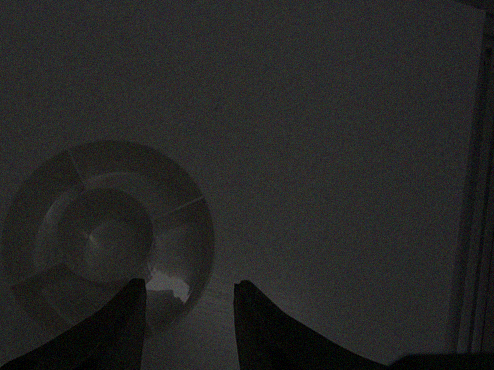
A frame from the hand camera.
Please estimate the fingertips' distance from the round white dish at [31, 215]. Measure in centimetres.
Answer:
19.2
